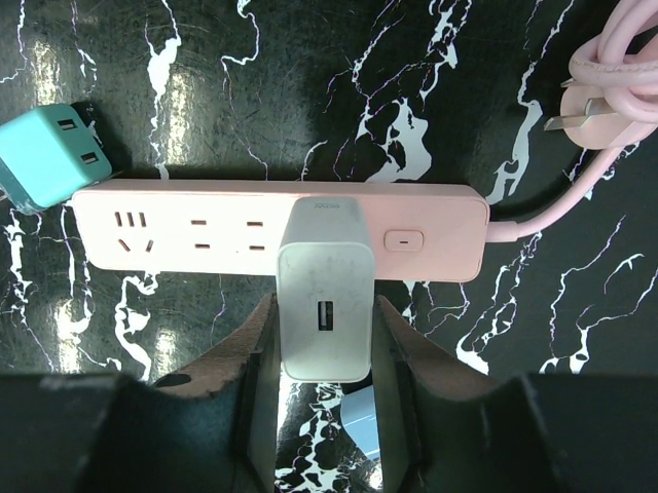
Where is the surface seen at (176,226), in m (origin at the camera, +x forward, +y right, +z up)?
(0.197, -0.077, 0.012)

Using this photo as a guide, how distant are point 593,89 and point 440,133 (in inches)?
2.50

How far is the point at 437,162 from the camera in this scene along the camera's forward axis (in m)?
0.20

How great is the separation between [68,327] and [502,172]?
0.29 m

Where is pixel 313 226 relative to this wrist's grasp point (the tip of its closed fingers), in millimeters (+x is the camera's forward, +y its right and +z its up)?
(-14, -5, 28)

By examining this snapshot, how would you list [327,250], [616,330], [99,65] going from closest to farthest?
[327,250] → [99,65] → [616,330]

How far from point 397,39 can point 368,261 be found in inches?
4.48

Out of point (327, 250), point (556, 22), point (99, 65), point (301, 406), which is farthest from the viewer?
point (301, 406)

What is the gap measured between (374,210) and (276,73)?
80 millimetres

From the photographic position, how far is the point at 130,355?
10.77 inches

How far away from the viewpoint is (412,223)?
0.19 m

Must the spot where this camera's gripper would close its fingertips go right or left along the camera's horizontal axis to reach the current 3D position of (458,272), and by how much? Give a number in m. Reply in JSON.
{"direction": "right", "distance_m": 0.062}

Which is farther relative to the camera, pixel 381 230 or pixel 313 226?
pixel 381 230

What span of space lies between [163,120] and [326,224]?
12.2 cm

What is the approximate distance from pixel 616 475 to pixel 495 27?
0.628ft

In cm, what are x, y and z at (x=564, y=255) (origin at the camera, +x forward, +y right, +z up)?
(21.6, 12.5, -0.2)

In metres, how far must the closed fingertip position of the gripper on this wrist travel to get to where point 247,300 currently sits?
0.11

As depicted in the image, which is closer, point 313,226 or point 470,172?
point 313,226

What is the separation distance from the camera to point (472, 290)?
0.753 ft

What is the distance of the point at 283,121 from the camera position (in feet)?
0.65

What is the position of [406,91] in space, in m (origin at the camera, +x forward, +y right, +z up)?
(0.189, 0.035, 0.075)

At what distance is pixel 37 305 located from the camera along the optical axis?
10.32 inches

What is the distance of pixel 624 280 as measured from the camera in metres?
0.22

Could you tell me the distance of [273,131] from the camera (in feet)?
0.66

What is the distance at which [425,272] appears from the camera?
0.646 feet

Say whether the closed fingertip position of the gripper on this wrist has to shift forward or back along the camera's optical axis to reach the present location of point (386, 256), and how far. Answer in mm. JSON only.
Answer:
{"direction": "forward", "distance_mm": 45}

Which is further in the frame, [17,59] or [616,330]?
[616,330]
